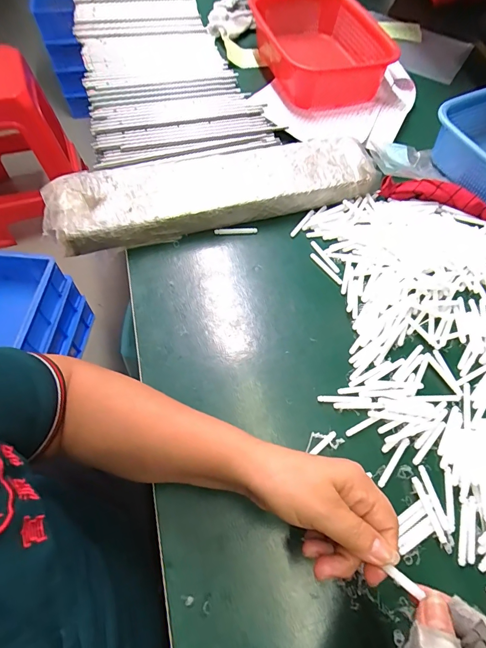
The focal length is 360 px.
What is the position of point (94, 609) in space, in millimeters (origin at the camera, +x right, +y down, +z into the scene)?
(-103, 198, 242)

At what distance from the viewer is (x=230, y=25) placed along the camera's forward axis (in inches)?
32.12

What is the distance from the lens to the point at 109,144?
1.754 feet

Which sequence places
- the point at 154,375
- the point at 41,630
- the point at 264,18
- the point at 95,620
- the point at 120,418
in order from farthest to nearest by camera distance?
the point at 264,18 > the point at 154,375 > the point at 120,418 > the point at 95,620 > the point at 41,630

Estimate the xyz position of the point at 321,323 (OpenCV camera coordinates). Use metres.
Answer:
(0.097, 0.000, 0.440)

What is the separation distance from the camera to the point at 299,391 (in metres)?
0.39

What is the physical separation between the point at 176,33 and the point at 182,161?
44.5 cm

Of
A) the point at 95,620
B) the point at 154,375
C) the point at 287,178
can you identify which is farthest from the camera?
the point at 287,178

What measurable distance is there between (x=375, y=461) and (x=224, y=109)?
625 mm

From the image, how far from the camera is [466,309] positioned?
1.468 feet

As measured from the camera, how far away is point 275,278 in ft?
1.55

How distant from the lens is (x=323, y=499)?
241 millimetres

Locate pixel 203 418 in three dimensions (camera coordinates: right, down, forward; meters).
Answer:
(-0.034, 0.083, 0.313)

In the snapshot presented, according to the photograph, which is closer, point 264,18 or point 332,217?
point 332,217

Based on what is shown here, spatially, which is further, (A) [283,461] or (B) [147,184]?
(B) [147,184]

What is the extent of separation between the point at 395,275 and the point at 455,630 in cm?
36.9

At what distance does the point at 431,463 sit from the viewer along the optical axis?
355 mm

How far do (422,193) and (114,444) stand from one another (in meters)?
0.53

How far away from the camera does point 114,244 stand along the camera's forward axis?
1.569 ft

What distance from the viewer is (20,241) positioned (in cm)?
139.4

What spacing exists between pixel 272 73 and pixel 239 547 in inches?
31.64

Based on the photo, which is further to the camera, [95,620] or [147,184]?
[147,184]

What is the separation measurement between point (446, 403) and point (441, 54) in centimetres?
86.1
